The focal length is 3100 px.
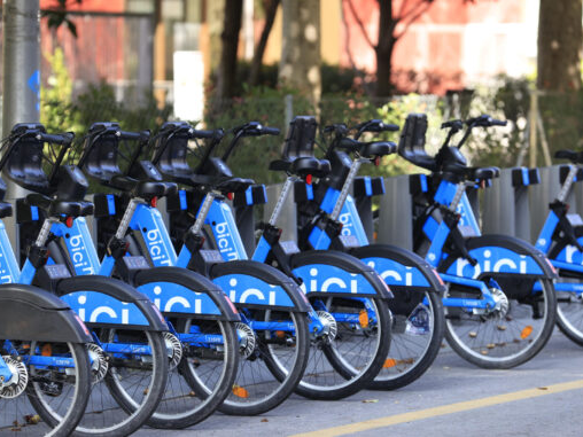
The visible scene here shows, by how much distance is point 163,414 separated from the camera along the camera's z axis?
1400 cm

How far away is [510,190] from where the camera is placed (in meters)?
20.8

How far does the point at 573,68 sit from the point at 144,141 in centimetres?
1952

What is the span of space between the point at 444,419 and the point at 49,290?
213cm

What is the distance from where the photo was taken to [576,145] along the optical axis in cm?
2918

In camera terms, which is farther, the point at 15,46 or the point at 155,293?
the point at 15,46

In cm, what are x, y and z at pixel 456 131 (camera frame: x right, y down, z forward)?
(98, -52, 1837)

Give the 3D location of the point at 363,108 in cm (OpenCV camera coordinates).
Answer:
(59, -91, 2557)

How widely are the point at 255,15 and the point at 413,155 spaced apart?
50.7m

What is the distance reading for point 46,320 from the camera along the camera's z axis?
12.4m

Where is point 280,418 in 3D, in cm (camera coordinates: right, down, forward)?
(-5, 94, 1464)

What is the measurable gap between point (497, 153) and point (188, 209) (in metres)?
13.1

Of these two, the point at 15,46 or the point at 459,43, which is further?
the point at 459,43

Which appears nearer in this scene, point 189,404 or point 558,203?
point 189,404

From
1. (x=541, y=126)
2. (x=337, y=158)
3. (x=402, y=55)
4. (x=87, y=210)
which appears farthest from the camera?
(x=402, y=55)

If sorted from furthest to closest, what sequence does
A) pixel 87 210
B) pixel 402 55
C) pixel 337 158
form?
pixel 402 55 → pixel 337 158 → pixel 87 210

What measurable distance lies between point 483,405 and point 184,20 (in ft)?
194

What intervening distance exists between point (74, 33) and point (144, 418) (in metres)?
13.4

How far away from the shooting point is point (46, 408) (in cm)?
1306

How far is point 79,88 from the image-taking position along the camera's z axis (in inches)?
2246

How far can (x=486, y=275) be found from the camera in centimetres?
1759

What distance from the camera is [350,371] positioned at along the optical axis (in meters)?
15.6

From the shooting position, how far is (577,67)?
34093 millimetres
